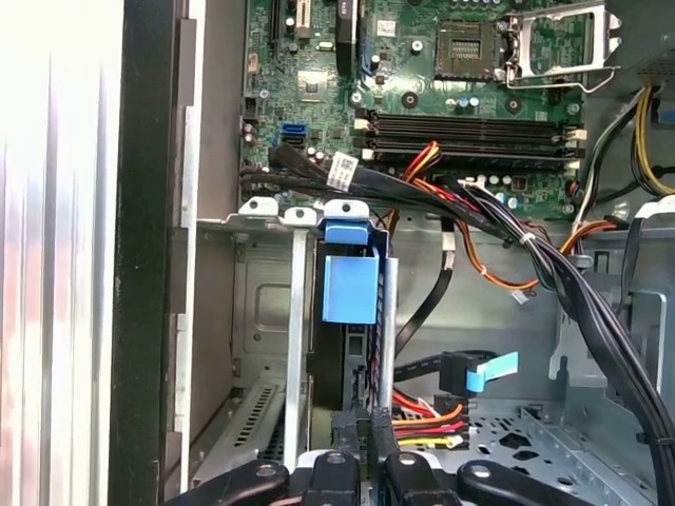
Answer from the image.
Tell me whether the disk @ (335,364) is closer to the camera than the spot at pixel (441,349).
Yes.
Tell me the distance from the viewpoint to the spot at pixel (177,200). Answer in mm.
152 mm.
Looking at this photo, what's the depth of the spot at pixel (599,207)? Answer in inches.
12.1 in.
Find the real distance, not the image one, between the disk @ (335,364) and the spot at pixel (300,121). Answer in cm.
19.5 cm.
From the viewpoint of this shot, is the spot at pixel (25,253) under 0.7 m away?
Yes.
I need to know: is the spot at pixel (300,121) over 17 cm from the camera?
Yes.
